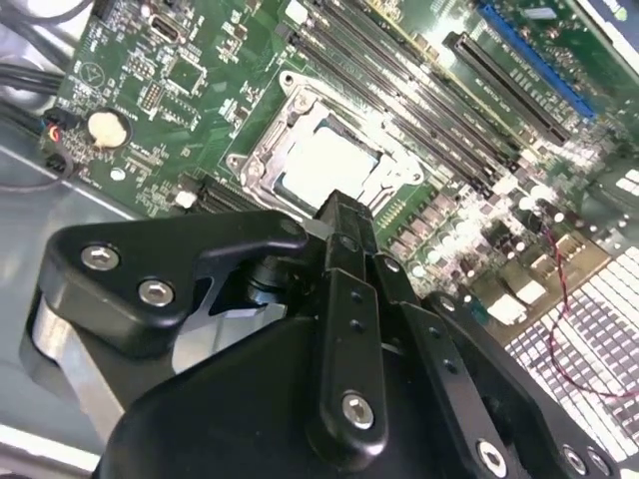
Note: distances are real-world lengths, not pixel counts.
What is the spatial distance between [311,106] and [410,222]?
9.7 centimetres

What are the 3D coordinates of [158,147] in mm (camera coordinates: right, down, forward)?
(-93, -52, 229)

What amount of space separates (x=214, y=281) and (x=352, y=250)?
45mm

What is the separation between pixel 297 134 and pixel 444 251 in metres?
0.130

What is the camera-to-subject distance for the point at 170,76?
211 millimetres

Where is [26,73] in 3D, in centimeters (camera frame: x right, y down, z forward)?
(-16.1, -9.0, 21.6)

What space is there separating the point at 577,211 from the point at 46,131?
0.330 metres

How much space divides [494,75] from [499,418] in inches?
7.25

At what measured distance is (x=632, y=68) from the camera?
150 millimetres

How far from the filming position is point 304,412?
6.8 centimetres

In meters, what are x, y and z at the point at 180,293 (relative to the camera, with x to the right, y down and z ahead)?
(-0.027, 0.011, 0.076)

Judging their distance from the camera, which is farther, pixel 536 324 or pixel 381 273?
pixel 536 324

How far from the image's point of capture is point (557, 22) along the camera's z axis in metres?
0.154

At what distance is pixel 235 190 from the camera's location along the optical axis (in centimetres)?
24.4

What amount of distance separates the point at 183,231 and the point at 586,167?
256mm

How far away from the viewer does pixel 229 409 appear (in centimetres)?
6.3

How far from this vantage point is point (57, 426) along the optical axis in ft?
0.416

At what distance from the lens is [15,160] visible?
218 millimetres

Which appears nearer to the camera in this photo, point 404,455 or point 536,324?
point 404,455

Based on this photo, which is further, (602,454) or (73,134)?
(73,134)

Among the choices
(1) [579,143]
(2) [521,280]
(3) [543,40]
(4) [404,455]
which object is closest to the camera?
(4) [404,455]

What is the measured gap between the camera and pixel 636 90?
15.9 centimetres

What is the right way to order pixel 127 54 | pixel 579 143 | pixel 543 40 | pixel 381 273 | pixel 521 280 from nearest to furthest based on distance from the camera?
pixel 381 273 → pixel 543 40 → pixel 127 54 → pixel 579 143 → pixel 521 280
